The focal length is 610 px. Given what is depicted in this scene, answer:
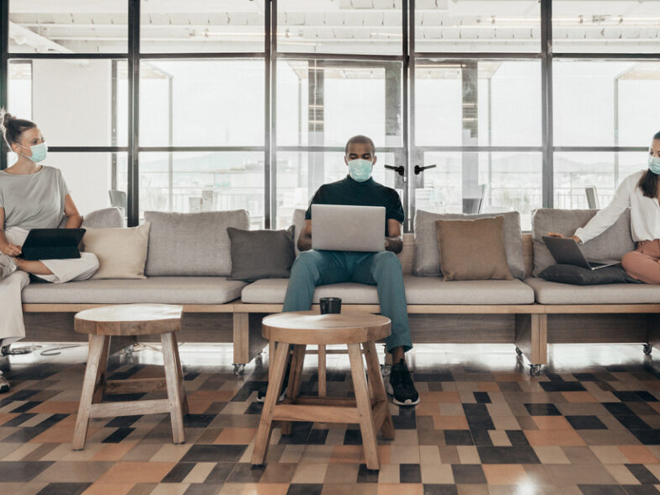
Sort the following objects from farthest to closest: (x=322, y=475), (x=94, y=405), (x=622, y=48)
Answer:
(x=622, y=48) → (x=94, y=405) → (x=322, y=475)

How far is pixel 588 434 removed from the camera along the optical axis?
227 centimetres

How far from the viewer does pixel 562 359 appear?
142 inches

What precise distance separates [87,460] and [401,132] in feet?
11.3

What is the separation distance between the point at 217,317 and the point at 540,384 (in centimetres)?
181

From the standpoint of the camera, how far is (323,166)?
4.79 m

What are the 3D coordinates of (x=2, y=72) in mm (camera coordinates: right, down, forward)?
(-2465, -1319, 4714)

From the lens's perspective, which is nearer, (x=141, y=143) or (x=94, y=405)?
(x=94, y=405)

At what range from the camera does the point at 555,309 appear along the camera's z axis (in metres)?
3.19

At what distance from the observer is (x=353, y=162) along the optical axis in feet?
11.3

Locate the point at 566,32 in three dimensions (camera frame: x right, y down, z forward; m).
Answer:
(1.82, -1.65, 4.60)

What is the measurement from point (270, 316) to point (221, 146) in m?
2.88

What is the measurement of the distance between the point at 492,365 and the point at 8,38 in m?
4.29

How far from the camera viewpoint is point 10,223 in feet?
11.3

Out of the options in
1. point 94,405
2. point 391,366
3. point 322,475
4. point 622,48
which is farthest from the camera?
point 622,48

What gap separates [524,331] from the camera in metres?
3.31

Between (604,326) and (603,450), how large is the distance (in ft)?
4.87

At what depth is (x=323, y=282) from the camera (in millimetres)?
3213

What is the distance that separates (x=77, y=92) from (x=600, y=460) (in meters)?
4.49

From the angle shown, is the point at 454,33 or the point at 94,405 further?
the point at 454,33

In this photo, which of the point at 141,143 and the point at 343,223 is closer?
the point at 343,223

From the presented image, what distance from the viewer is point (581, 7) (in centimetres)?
471

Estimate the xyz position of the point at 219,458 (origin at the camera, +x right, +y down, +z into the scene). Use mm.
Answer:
(-379, 726, 2098)
